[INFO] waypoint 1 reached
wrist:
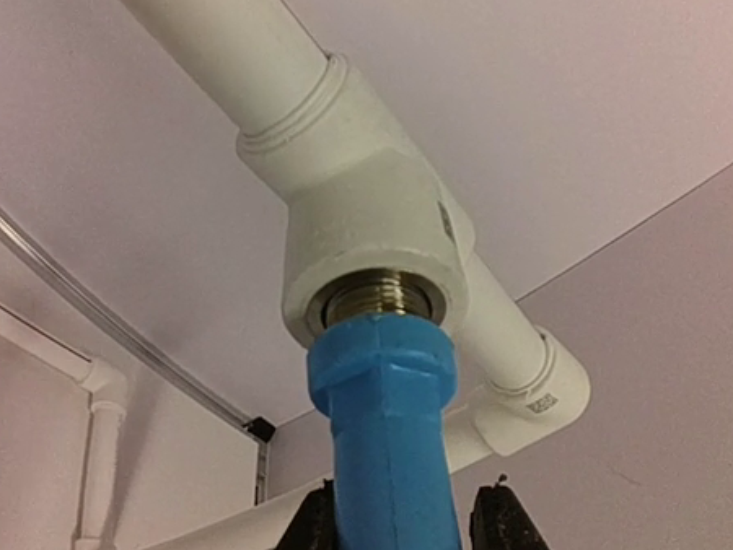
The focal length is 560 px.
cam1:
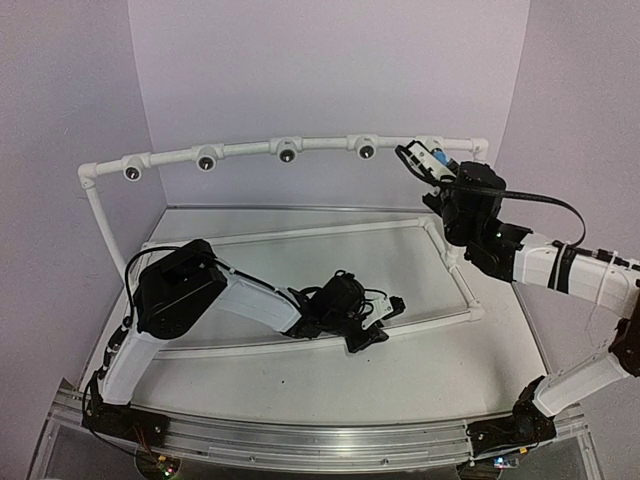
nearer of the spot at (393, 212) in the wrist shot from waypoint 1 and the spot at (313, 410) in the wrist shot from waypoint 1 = The spot at (393, 212) in the wrist shot from waypoint 1
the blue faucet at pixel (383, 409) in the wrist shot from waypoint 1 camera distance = 9 cm
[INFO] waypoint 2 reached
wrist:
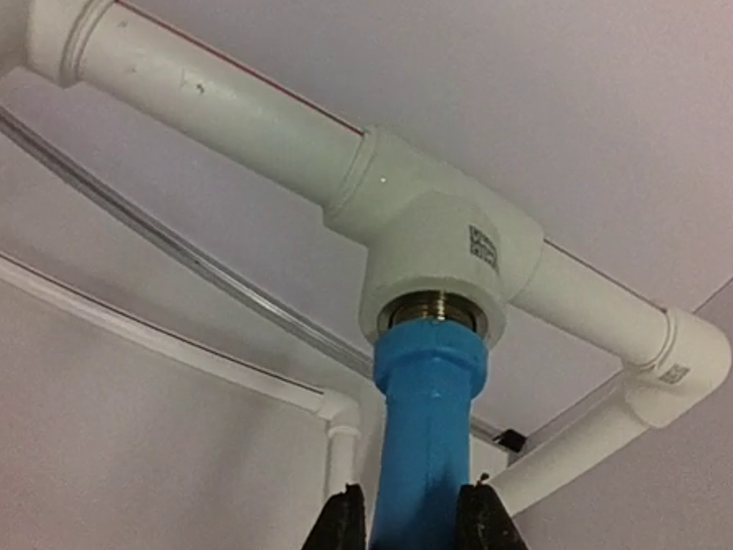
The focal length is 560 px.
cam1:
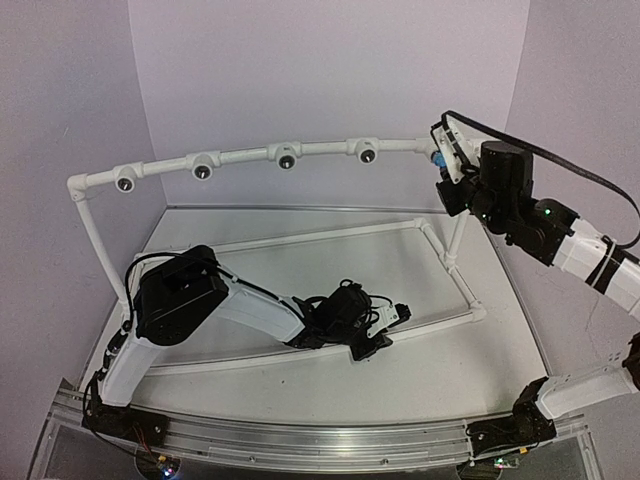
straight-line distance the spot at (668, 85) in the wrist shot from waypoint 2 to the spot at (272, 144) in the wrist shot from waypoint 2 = 42 cm
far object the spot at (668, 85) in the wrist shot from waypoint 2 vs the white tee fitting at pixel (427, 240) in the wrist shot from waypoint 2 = The spot at (668, 85) in the wrist shot from waypoint 2
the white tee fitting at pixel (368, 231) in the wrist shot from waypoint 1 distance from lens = 11 cm
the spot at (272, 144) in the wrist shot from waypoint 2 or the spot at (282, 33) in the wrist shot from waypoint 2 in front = The spot at (272, 144) in the wrist shot from waypoint 2
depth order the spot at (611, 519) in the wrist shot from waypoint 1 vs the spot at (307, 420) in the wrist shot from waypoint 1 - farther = The spot at (307, 420) in the wrist shot from waypoint 1
